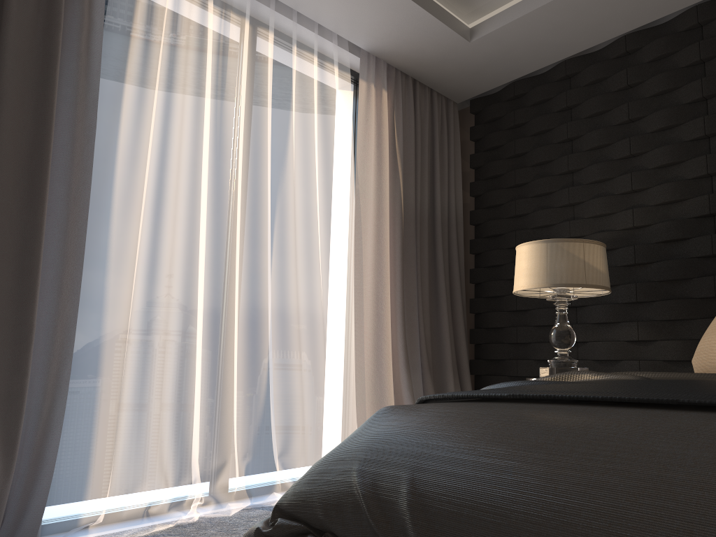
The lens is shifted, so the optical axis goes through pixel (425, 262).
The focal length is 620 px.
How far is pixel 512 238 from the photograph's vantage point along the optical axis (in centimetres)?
387

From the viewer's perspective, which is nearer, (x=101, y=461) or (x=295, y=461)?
(x=101, y=461)

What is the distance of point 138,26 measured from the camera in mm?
2623

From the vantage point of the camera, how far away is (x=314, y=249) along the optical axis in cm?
323

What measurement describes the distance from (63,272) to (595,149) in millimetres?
2714

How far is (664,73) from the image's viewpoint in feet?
10.6

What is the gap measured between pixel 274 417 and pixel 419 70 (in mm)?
2289

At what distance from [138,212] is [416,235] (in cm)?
175

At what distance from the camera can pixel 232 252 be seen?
9.18ft

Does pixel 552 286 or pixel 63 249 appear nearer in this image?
pixel 63 249

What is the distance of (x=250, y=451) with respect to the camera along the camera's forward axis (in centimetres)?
286

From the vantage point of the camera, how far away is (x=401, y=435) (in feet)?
4.14

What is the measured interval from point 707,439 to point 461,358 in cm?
311

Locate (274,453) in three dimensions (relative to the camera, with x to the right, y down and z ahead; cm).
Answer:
(-71, 89, 288)

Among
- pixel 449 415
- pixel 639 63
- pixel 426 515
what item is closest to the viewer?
pixel 426 515

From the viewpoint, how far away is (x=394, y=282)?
3.60m

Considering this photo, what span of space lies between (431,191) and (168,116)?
6.05 ft

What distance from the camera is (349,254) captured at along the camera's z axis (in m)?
3.46

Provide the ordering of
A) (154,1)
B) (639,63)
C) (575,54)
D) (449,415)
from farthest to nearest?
(575,54) → (639,63) → (154,1) → (449,415)

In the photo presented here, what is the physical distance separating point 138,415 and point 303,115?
1.70m

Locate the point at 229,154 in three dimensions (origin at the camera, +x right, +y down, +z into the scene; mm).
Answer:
(-906, -497, 2845)

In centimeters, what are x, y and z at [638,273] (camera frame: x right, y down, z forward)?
(112, 6, 325)

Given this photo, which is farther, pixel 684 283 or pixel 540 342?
pixel 540 342
